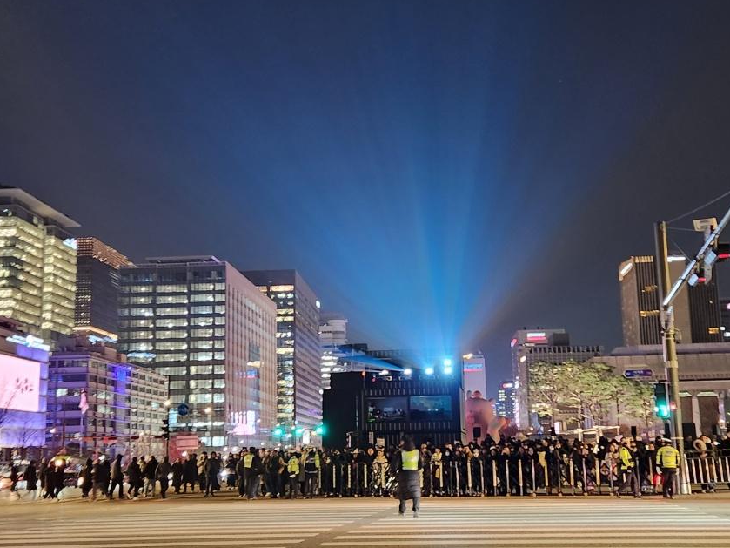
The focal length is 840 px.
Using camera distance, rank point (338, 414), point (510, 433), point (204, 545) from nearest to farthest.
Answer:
point (204, 545) < point (338, 414) < point (510, 433)

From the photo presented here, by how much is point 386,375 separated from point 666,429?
48.0 feet

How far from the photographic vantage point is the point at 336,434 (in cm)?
4559

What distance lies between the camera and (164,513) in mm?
22810

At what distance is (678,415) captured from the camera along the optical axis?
26.4 meters

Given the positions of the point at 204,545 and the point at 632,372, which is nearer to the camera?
the point at 204,545

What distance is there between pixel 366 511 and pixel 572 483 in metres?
9.63

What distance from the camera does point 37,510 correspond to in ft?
90.4

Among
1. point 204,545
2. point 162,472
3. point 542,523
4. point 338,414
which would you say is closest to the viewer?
point 204,545

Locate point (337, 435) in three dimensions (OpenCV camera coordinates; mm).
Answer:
(-1533, 8794, 45596)

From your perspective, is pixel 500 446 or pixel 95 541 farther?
pixel 500 446

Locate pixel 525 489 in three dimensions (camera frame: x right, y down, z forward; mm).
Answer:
(5258, 7098, 27947)

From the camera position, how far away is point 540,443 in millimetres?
30083

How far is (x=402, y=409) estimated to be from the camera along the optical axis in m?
45.2

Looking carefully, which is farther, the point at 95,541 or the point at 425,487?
the point at 425,487

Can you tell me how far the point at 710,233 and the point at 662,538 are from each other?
1208 centimetres

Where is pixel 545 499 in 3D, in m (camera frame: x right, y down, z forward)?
(5.30, 6.66, 25.06)

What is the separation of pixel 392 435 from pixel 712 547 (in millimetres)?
33013

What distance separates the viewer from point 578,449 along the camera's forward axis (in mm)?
27772

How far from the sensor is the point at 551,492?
2789 centimetres

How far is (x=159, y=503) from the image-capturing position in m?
29.7

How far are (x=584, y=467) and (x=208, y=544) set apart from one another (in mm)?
16611

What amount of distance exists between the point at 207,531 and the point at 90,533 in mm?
2485
